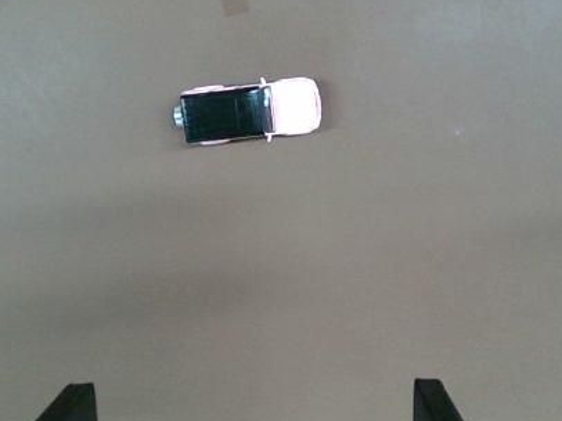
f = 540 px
(1) Judging by the image, how wide do you think the jeep is (centimeters)?
Solution: 4.8 cm
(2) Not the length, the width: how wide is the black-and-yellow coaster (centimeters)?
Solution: The camera can't see the black-and-yellow coaster from here.
